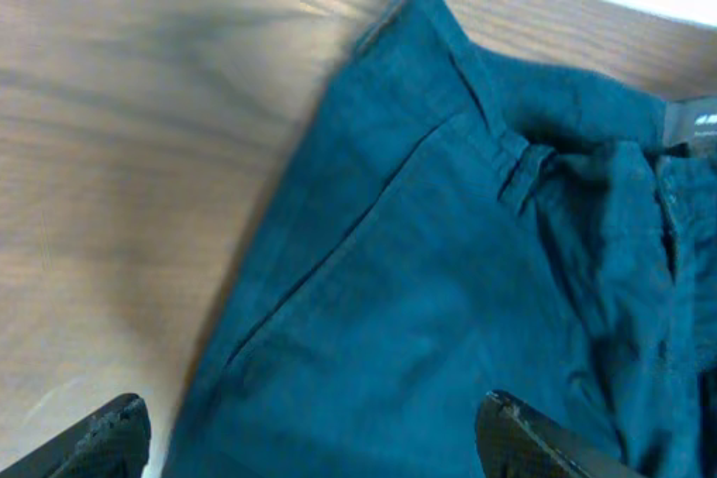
What's the along-axis gap between the gripper tips and the navy fabric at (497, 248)? Reply in plain English.
Moving straight along its axis, the tool tip reaches the level of the navy fabric after 0.164 metres.
quick check: the navy fabric left or right of the tool tip
Reply in plain English.
Relative to my fingers, the navy fabric is on my right.
